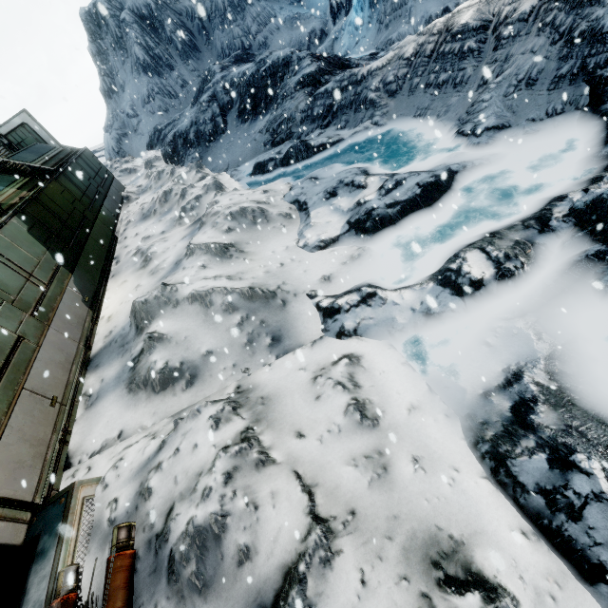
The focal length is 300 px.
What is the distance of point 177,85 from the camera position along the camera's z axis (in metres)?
27.7

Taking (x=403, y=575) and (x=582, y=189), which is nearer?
(x=403, y=575)

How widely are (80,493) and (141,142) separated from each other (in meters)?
31.4

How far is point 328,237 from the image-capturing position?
7.43 m

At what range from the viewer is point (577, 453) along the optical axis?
9.01 feet

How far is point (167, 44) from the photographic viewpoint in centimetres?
2727

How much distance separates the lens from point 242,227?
8.78 metres

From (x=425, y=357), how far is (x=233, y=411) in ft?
9.96

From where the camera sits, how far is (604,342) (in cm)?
390

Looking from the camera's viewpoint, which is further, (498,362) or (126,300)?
(126,300)

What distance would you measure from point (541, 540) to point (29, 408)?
740cm

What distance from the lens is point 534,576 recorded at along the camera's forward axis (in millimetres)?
2691

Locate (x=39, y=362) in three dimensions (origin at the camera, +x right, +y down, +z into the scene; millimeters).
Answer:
(-5174, 1143, 5945)

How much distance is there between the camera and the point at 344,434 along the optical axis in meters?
3.83

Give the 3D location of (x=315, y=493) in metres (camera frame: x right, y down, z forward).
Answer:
(0.13, 2.06, 3.30)

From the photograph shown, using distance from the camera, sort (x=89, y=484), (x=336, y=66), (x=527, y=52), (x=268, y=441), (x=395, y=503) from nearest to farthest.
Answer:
1. (x=395, y=503)
2. (x=268, y=441)
3. (x=89, y=484)
4. (x=527, y=52)
5. (x=336, y=66)

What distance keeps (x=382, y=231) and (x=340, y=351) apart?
3.22 meters

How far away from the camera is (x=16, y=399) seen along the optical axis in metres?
5.14

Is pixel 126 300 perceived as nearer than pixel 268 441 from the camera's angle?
No

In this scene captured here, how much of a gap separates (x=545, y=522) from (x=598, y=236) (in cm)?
402

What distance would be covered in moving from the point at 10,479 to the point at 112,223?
11.4 m

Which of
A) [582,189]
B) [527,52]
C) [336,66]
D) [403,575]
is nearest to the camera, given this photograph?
[403,575]

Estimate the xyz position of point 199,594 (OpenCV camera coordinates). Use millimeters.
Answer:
(-1032, 2879, 3016)
